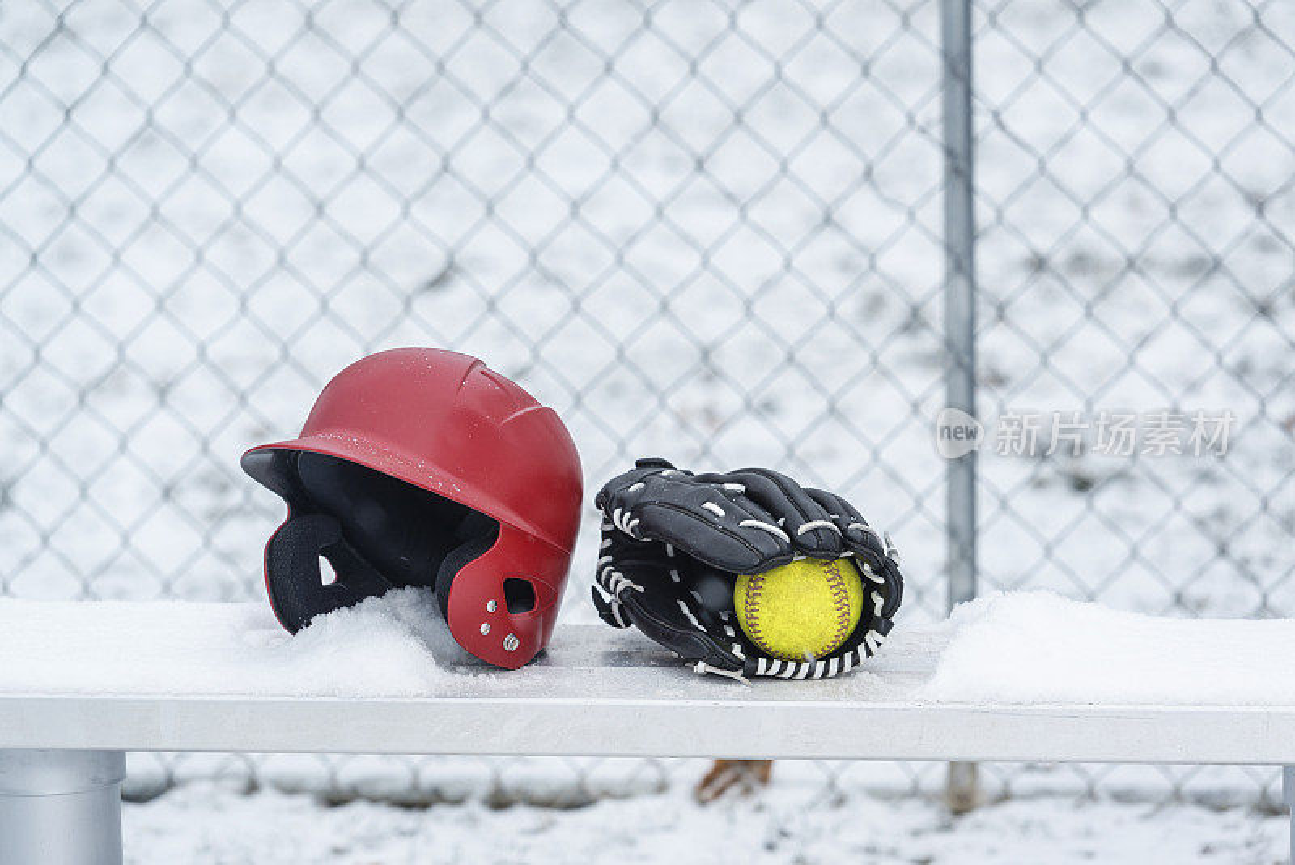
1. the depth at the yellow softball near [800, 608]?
Roughly 1.34 m.
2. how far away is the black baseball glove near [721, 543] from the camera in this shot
1.31 m, roughly.
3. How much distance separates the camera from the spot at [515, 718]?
The depth is 1.27 m.
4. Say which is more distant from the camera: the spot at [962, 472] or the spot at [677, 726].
The spot at [962, 472], I'd say.
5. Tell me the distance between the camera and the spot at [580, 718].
1.27 m.
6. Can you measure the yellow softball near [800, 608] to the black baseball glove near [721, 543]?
Just about 0.08 m.
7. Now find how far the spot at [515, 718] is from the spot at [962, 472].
Just about 0.74 m.
